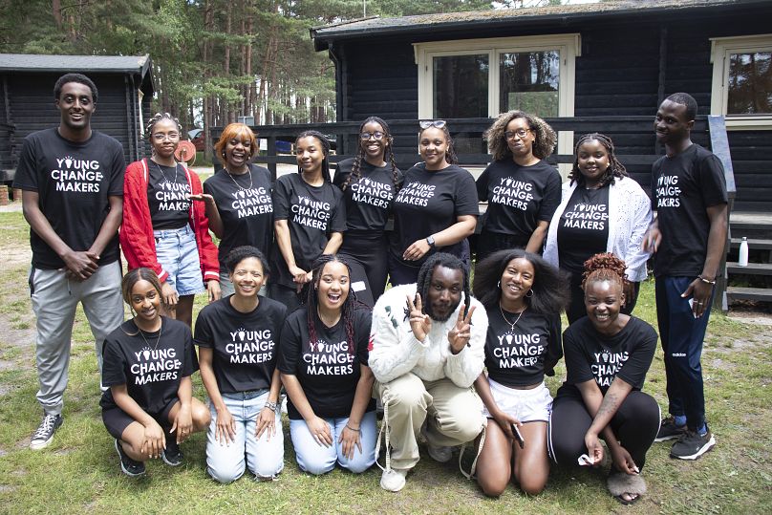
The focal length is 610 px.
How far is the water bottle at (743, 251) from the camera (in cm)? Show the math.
Endpoints: (744, 237), (743, 266)
True size ≈ 30.8 cm
Apparent size = sqrt((744 - 743)^2 + (266 - 237)^2) = 29 px
Distance from the camera = focal length * true size / apparent size = 610 * 30.8 / 29 = 647.9 cm
